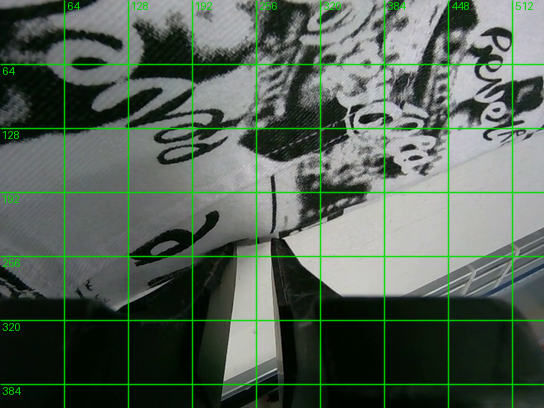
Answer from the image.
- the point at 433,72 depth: 0.129m.
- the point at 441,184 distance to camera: 0.193m.
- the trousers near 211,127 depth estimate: 0.105m.
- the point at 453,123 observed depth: 0.152m.
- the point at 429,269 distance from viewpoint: 0.261m.
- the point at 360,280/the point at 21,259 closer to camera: The point at 21,259.
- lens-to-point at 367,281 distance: 0.223m.
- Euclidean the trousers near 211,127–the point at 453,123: 0.111m.
